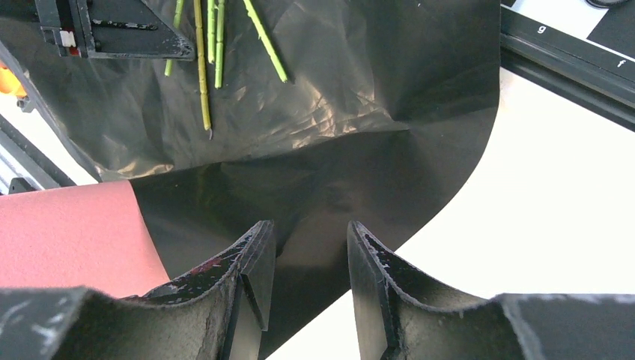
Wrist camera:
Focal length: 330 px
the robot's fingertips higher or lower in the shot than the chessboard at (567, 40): Lower
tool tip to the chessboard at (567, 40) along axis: 7 cm
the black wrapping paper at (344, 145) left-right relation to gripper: Right
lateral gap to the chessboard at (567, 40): 12 cm to the right
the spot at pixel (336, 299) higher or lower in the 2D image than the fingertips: Lower
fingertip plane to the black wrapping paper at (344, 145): 9 cm
